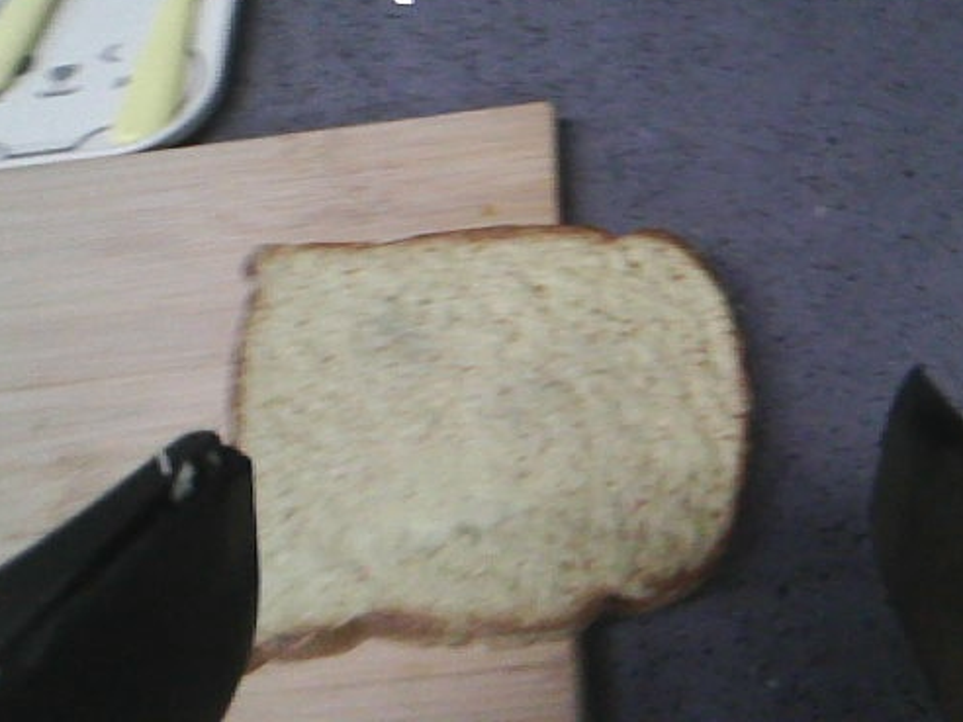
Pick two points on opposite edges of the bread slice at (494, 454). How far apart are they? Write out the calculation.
Physical span ≈ 11.3 cm
Edges: (476, 231), (509, 635)
Apparent span = √((509 − 476)² + (635 − 231)²) = 405 px
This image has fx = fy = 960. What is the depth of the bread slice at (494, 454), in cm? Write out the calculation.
Depth = focal length × physical span ÷ apparent span = 960 × 11.3 ÷ 405 = 26.8 cm
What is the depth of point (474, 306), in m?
0.28
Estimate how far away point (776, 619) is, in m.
0.26
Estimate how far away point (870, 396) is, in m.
0.28
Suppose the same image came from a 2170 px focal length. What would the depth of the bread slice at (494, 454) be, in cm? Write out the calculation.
Depth = focal length × physical span ÷ apparent span = 2170 × 11.3 ÷ 405 = 60.5 cm
